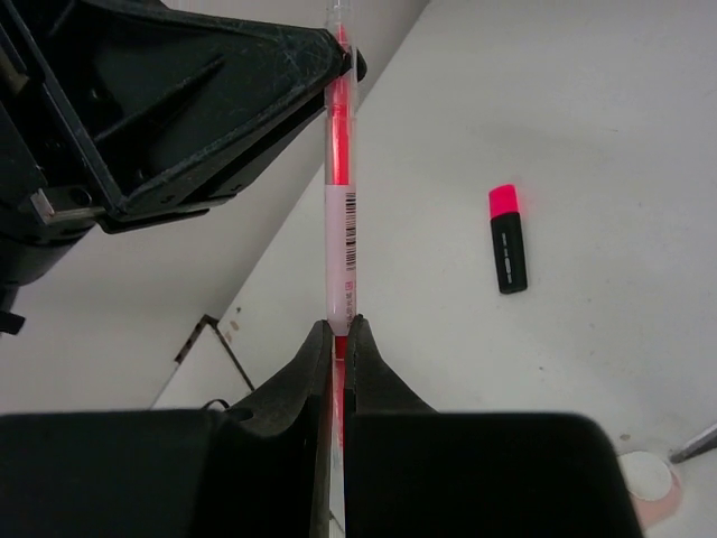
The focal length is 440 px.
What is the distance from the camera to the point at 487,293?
1.283 ft

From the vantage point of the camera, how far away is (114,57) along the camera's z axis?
14.1 cm

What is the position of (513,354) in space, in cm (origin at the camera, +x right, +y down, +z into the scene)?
(12.2, 6.6, 35.1)

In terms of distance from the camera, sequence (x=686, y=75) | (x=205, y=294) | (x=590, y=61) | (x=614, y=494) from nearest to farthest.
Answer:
(x=614, y=494), (x=686, y=75), (x=590, y=61), (x=205, y=294)

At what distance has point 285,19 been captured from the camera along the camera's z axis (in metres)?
0.616

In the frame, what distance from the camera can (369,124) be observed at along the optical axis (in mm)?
642

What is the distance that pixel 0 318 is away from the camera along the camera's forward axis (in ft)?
0.724

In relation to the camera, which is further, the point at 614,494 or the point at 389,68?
the point at 389,68

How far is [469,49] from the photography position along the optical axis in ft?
1.832

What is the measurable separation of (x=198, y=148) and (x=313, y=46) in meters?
0.048

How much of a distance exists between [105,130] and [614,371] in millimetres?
319

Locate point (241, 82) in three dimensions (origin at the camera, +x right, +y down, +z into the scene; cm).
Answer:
(-3.5, -5.6, 12.9)

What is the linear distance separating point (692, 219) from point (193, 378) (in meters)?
0.642

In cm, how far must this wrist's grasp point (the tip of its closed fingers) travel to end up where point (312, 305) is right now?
41.0

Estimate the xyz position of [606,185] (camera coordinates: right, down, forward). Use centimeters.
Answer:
(20.1, -7.1, 35.9)

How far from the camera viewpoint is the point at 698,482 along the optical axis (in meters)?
0.247

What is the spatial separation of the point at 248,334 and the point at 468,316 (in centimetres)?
34.8

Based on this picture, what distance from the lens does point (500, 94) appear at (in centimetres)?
48.6

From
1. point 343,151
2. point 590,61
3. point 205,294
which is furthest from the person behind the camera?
point 205,294

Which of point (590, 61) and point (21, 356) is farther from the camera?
point (21, 356)

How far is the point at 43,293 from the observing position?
1.907 feet

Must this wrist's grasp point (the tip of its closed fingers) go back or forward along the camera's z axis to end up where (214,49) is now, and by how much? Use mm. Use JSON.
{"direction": "back", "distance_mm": 19}

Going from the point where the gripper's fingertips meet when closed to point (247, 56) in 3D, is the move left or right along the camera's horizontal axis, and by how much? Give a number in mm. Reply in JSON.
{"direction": "left", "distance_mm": 28}

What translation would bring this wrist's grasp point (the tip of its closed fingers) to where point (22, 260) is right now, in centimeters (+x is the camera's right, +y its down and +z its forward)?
(-14.7, -2.4, 4.9)

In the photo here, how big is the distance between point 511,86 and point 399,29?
314mm
